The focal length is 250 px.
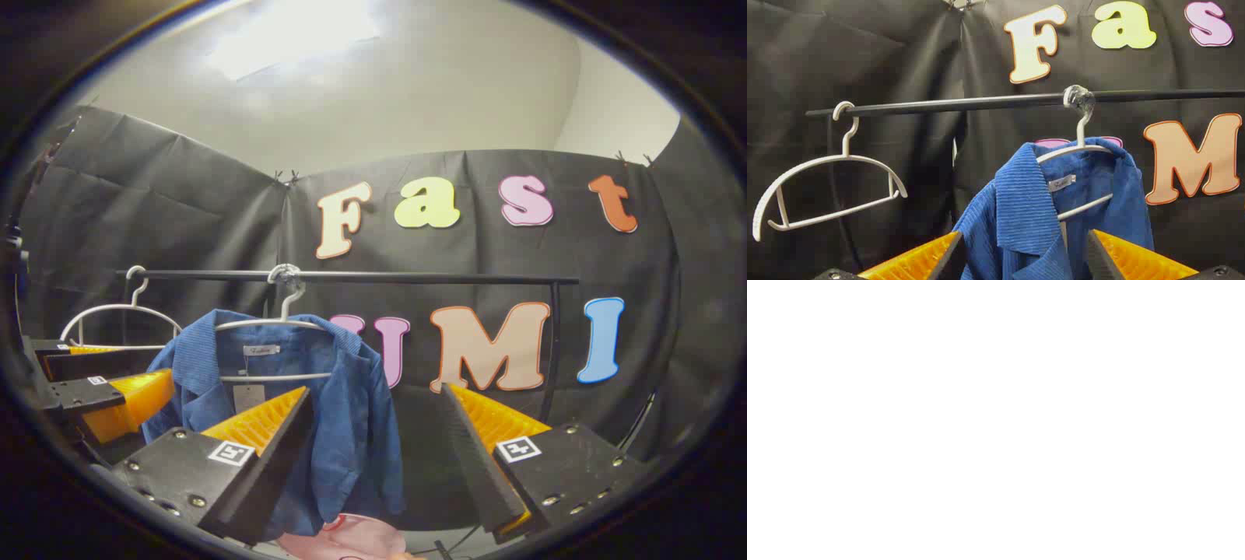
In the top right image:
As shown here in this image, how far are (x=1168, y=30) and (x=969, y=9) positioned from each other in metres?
0.848

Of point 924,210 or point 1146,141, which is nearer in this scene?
point 1146,141

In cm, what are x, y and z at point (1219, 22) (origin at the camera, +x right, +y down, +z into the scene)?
(79.4, -47.0, 51.4)

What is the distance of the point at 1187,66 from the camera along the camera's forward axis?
587 mm

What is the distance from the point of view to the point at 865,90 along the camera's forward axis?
648 millimetres

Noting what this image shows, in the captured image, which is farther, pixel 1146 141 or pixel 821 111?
pixel 1146 141

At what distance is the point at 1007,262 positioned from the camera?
204mm

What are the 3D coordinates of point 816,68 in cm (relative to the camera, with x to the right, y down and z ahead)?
(-48.9, -19.8, 51.1)

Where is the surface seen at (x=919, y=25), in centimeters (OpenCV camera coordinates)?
(-30.3, -48.0, 81.4)

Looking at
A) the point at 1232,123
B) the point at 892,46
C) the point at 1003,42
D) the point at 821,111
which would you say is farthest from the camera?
the point at 1003,42

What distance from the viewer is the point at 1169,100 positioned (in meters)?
0.605

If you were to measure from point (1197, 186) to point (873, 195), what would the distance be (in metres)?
0.958

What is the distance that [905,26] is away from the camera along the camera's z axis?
76.1 cm

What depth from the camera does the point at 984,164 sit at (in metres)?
0.905

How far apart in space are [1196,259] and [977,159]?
2.952 feet

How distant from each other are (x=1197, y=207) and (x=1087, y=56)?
0.675 m

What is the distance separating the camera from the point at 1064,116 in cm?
78.1

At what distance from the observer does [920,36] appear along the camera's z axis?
2.691ft

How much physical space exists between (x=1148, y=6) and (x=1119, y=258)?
945 millimetres

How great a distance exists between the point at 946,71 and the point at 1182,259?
3.824 ft

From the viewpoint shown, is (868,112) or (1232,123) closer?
(868,112)

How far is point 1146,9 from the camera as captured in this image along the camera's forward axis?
646mm

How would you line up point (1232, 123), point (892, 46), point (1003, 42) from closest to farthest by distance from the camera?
point (1232, 123)
point (892, 46)
point (1003, 42)
